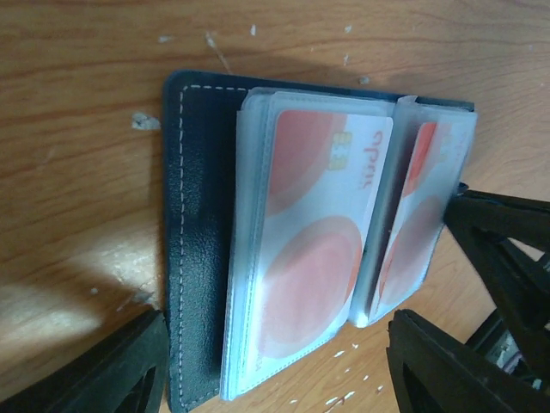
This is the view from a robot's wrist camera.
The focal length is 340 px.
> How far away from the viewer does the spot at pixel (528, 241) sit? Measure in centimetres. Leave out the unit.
13.3
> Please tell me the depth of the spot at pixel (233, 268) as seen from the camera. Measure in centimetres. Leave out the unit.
9.0
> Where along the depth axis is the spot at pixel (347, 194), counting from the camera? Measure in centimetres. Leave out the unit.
10.3
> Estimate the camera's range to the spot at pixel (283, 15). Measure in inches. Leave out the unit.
3.4
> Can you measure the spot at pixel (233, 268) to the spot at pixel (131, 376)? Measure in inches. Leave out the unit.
1.4
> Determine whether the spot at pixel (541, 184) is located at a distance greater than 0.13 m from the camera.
yes
